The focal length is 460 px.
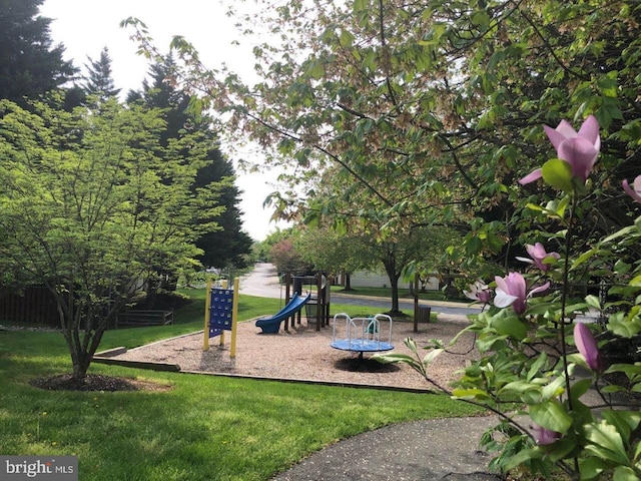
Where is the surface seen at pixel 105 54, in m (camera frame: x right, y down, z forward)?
(-15.22, -13.16, 32.91)

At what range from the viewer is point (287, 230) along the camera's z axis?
5352 mm

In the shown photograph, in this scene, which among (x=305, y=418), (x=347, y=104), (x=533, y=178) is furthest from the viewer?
(x=305, y=418)

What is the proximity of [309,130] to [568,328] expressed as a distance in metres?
2.38

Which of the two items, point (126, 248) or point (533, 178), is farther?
point (126, 248)

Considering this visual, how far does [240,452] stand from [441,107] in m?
3.22

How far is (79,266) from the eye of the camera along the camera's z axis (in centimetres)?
634

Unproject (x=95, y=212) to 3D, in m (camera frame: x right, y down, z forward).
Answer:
(-3.09, -0.38, 6.38)

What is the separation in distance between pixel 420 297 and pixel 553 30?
29.1m

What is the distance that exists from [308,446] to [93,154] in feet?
15.2

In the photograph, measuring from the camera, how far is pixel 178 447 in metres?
4.02

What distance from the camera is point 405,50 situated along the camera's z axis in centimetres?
263

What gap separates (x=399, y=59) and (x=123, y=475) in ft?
11.4

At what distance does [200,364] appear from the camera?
9.00 meters

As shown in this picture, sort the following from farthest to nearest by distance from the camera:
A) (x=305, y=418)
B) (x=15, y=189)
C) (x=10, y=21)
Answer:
(x=10, y=21) > (x=15, y=189) > (x=305, y=418)

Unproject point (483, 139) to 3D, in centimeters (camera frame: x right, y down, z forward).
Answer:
(118, -73, 337)

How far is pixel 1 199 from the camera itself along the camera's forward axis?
5840 mm

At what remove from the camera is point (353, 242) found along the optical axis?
18391mm

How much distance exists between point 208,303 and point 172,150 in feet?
15.6

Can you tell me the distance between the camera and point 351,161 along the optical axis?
3.36m

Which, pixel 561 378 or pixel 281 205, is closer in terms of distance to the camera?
pixel 561 378

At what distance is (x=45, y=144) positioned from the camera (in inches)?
257
